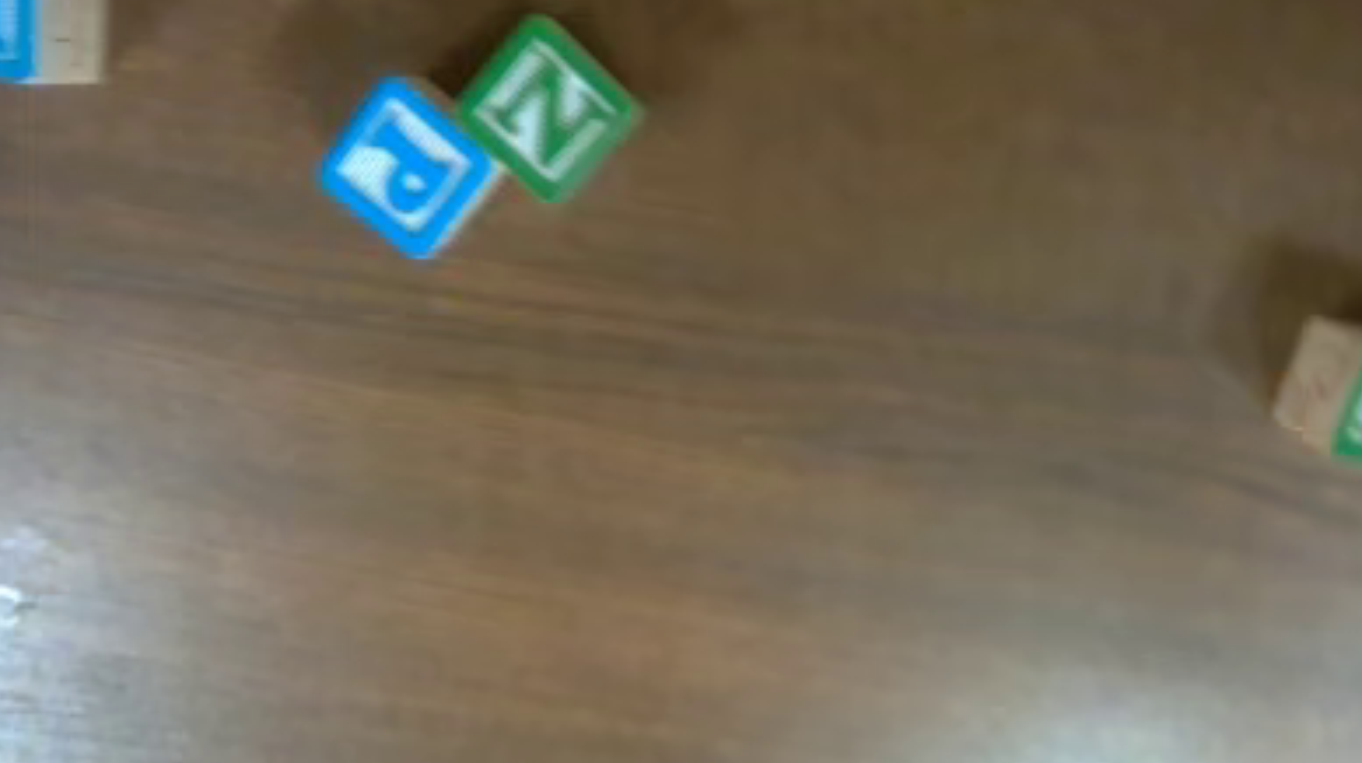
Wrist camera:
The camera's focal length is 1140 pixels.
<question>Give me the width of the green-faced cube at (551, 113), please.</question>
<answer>0.031 m</answer>
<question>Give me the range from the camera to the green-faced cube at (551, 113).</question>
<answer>0.253 m</answer>
